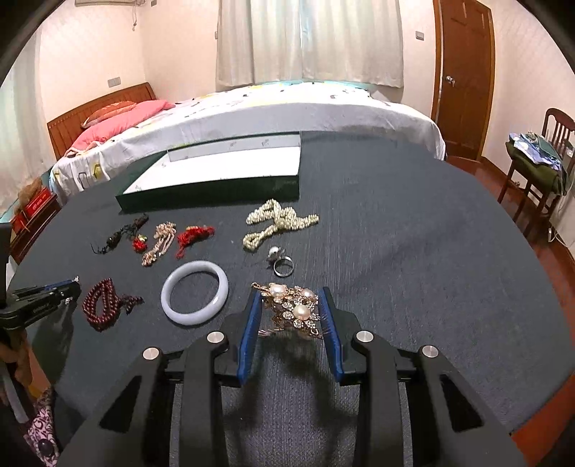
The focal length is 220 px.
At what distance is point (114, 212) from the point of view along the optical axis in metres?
0.323

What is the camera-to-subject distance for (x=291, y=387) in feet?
0.415

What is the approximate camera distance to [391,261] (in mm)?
201

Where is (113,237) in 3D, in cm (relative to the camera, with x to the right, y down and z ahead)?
(-26.0, -0.4, 24.6)

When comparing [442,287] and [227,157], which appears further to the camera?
[227,157]

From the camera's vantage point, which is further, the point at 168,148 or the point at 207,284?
the point at 168,148

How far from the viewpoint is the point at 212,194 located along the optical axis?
29.0cm

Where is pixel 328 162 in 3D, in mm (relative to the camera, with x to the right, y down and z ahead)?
(69, -141, 376)

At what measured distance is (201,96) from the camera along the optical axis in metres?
1.700

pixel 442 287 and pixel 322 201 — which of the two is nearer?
pixel 442 287

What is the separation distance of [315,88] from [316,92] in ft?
0.878

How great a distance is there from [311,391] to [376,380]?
0.311 feet

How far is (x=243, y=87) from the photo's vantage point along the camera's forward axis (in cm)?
161.1

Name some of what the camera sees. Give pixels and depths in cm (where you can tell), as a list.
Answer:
- chair [546,202]
- pearl ring [280,260]
- bed [252,108]: 55.8 cm
- pale jade bangle [194,293]

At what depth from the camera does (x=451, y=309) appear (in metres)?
0.152

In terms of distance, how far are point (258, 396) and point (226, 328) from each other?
0.269 feet

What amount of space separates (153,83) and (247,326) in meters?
2.672

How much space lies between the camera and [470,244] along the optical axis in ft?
0.676
